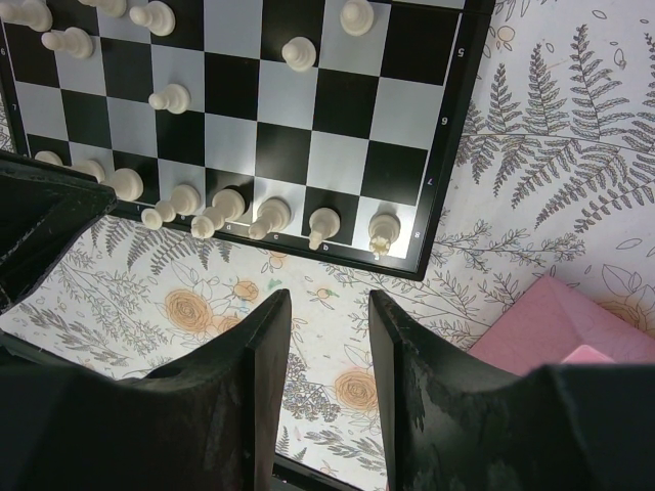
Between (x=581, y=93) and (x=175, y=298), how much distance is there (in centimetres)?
29.5

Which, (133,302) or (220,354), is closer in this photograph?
(220,354)

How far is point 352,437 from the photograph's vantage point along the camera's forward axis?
0.333 metres

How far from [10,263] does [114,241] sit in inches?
5.37

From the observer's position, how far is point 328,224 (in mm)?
226

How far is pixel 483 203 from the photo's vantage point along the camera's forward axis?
0.231 m

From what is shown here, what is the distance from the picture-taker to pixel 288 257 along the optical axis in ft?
0.900

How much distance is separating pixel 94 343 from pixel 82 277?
0.221 feet

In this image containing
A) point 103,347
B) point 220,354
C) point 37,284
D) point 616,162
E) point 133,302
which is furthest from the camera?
point 103,347

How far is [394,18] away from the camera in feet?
0.618

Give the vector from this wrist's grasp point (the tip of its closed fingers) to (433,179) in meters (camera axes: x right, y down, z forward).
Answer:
(0.057, -0.057, 0.067)

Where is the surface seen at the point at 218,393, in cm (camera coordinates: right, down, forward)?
(-1.7, 2.2, 6.1)

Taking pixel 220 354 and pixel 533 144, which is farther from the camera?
pixel 533 144

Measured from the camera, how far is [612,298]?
23.8 centimetres

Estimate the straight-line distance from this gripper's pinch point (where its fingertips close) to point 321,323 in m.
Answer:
0.146

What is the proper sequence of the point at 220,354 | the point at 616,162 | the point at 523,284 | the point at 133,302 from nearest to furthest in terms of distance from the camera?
the point at 220,354
the point at 616,162
the point at 523,284
the point at 133,302

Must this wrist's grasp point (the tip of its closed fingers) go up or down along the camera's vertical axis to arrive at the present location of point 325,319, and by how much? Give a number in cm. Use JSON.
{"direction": "down", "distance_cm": 3.1}

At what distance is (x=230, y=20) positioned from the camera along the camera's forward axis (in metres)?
0.203

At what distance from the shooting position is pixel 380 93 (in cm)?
20.4

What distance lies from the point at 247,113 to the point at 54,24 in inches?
4.77

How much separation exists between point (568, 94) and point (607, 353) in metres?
0.127

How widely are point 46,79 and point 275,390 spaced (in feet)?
0.807

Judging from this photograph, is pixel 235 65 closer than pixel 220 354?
No

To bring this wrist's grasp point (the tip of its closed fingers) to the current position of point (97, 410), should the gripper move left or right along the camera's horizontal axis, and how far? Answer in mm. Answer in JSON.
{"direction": "left", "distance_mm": 20}

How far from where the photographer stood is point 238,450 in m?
0.073

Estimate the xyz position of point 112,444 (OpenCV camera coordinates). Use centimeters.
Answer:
(-2.1, 1.9, 3.9)

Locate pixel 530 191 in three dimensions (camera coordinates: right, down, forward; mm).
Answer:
(112, -33, 223)
